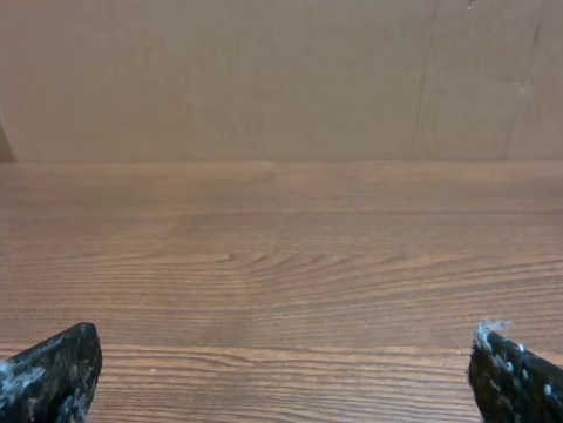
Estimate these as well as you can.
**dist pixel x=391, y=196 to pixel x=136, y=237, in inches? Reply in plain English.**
Straight line: 12.8 inches.

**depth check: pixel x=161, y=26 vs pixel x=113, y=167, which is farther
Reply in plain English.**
That would be pixel x=113, y=167.

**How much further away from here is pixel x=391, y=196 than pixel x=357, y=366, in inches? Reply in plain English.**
Pixel x=391, y=196 is farther by 8.8 inches.

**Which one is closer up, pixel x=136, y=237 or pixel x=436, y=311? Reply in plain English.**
Pixel x=436, y=311 is nearer.

